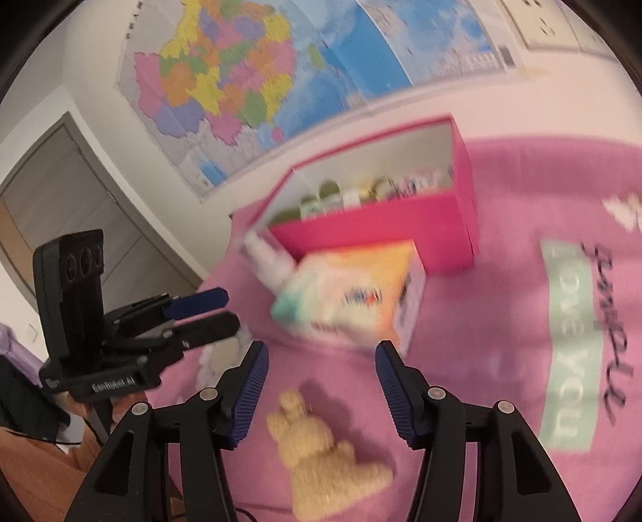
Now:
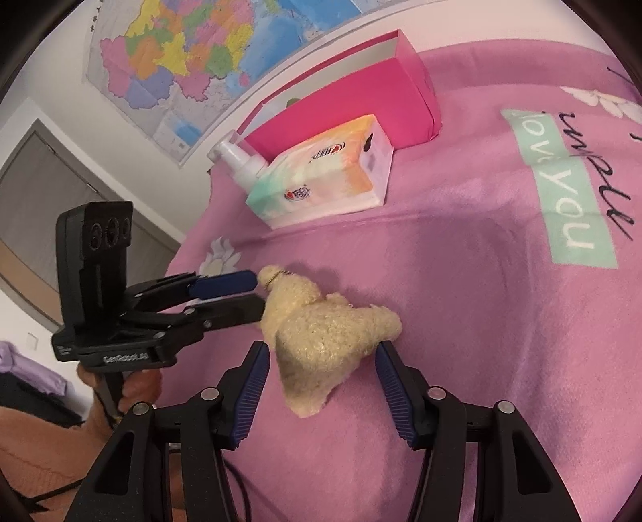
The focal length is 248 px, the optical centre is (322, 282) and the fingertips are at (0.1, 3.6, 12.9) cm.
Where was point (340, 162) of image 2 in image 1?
[373, 320]
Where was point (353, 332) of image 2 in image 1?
[353, 492]
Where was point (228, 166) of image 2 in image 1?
[254, 263]
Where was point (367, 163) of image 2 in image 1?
[400, 317]
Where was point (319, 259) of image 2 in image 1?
[336, 389]
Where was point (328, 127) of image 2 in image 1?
[364, 243]
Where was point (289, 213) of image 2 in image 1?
[313, 334]
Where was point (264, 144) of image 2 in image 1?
[292, 239]
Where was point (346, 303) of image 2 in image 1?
[352, 456]
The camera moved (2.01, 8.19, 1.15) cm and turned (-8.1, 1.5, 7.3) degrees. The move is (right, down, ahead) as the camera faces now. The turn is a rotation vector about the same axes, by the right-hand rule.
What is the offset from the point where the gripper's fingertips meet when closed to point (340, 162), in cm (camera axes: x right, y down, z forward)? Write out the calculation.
In image 1: (373, 320)
Lens distortion: too large to triangulate
Depth by eye ~ 15.8 cm
Right of the camera ~ 1.2 cm
Down from the camera ~ -8.4 cm
From the fingertips = (right, down, depth) - fingertips = (1.2, -8.4, 15.8) - (0.1, 3.6, 12.9) = (1.1, -12.0, 2.9) cm
Would the fingertips close on that exact spot? no
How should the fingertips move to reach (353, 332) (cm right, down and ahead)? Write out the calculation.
In image 1: (353, 492)
Lens distortion: too large to triangulate
Depth by eye ~ 11.4 cm
Right of the camera = (x - centre x) * depth / focal length = (353 - 322) * 11.4 / 248 = 1.4 cm
Down from the camera = (y - centre y) * depth / focal length = (332 - 282) * 11.4 / 248 = 2.3 cm
From the fingertips = (right, down, depth) - fingertips = (1.4, 2.3, 11.4) - (0.1, 3.6, 12.9) = (1.3, -1.3, -1.5) cm
Would the fingertips close on that exact spot? maybe
